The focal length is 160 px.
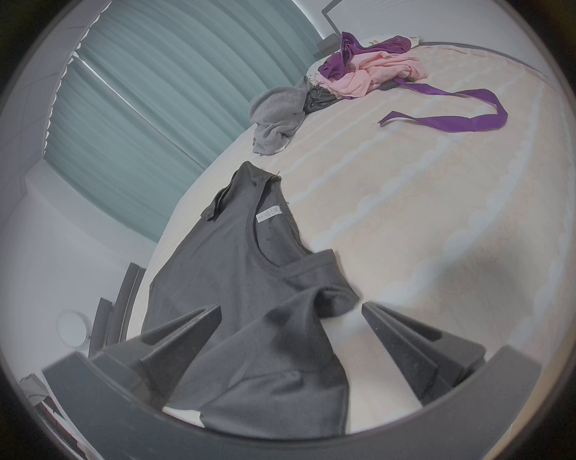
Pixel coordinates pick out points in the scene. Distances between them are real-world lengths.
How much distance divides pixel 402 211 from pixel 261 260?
0.479 feet

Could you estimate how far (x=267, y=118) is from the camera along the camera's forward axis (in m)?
0.31

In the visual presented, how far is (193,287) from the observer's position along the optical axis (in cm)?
23.8

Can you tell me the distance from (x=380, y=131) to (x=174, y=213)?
1409 mm

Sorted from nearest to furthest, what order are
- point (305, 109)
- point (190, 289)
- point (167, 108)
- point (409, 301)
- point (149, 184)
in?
point (409, 301) → point (190, 289) → point (305, 109) → point (167, 108) → point (149, 184)

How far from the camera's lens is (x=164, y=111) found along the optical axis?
3.224 ft

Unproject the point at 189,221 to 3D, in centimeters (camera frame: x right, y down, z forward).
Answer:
(-37.1, -3.4, 52.7)

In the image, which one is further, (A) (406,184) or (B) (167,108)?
(B) (167,108)

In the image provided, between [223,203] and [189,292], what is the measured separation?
19.2cm

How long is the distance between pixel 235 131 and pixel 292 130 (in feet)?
4.24

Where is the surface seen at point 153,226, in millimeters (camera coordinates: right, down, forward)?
(-1998, -52, 1872)

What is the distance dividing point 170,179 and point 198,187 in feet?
3.39

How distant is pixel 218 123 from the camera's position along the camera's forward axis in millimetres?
1213

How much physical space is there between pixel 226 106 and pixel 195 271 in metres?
1.52

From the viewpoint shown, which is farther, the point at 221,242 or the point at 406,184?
the point at 221,242

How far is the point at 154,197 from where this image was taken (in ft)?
5.14

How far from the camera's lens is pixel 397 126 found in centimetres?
15.5

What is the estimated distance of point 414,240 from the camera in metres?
0.09

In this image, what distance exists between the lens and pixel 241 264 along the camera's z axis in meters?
0.19

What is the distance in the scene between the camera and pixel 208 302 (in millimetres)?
193

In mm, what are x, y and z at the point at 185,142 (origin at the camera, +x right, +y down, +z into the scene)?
(-1023, -874, 1252)

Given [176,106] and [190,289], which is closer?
[190,289]

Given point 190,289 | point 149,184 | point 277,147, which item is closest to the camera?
point 190,289
